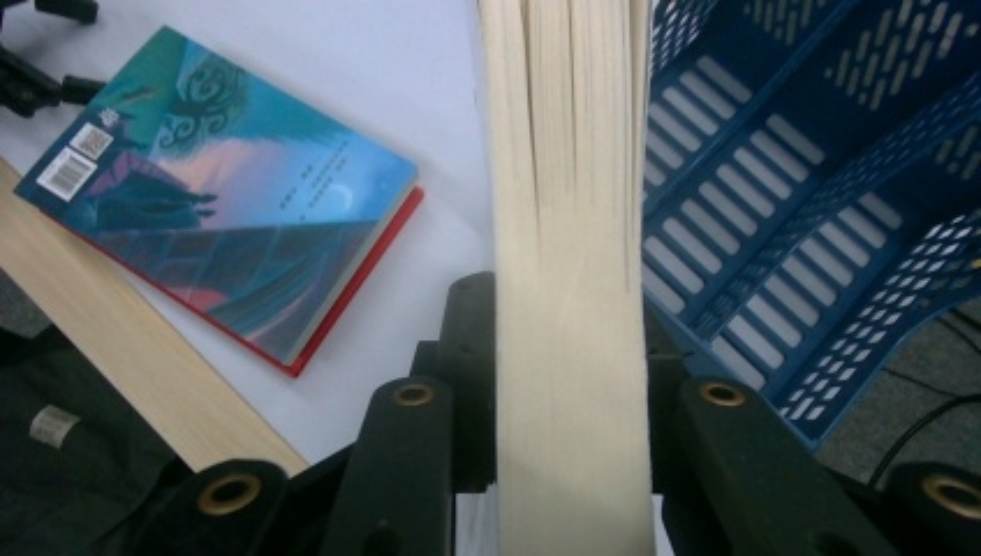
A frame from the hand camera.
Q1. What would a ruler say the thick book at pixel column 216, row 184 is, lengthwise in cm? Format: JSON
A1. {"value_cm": 24.4}

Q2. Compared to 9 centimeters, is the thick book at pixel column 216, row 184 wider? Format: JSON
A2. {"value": true}

